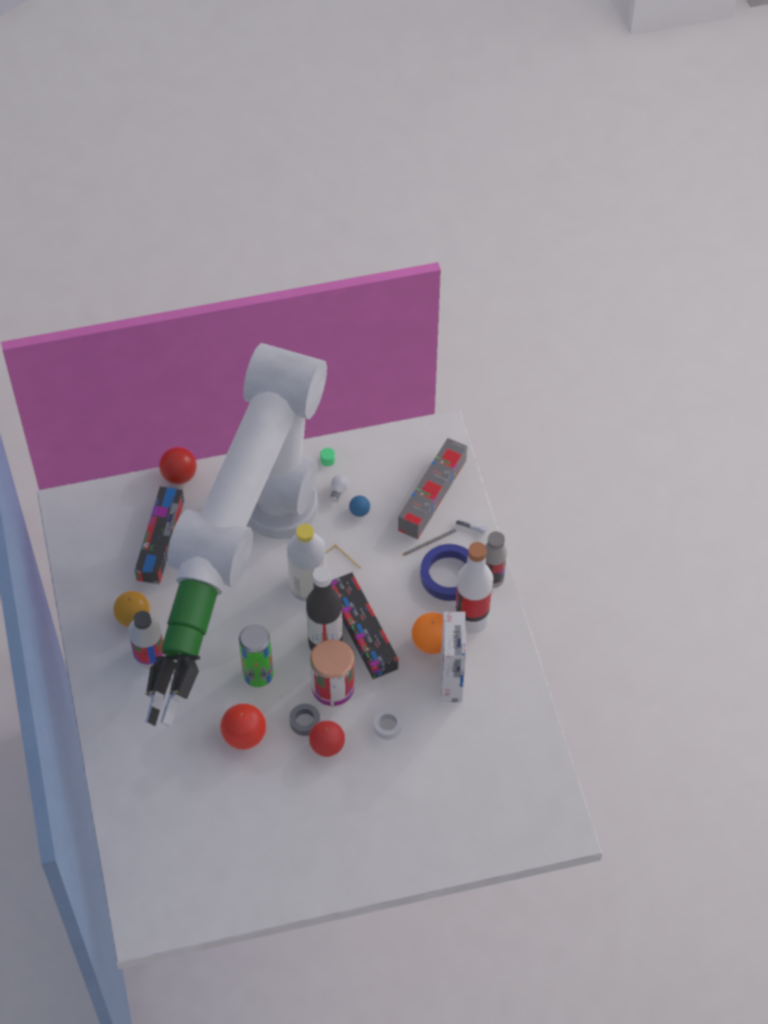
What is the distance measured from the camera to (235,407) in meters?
3.87

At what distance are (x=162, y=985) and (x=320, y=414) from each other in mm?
1213

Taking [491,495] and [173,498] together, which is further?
[491,495]

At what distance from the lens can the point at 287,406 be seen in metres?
3.31

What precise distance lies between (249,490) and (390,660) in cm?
38.3

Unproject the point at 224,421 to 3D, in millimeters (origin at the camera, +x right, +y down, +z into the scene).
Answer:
(-318, -181, 3900)

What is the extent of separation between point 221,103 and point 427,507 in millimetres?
2221

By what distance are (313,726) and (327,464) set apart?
0.56 m

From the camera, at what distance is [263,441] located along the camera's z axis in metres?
3.29

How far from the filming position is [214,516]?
3.26m

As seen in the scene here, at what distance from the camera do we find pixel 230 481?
327.5 cm

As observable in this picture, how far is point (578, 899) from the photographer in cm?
410.8

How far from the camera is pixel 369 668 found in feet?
11.06

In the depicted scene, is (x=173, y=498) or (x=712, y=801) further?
(x=712, y=801)

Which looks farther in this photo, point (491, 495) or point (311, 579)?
point (491, 495)

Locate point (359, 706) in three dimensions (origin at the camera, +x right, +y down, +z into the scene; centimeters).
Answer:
(-4.2, 33.4, 335.3)

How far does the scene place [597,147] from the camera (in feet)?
17.32
